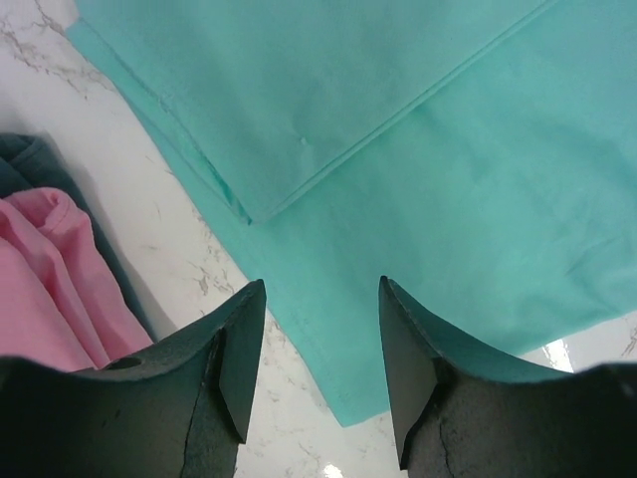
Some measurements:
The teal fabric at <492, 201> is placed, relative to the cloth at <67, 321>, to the right in this shot.
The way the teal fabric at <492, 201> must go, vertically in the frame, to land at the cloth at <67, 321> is down.
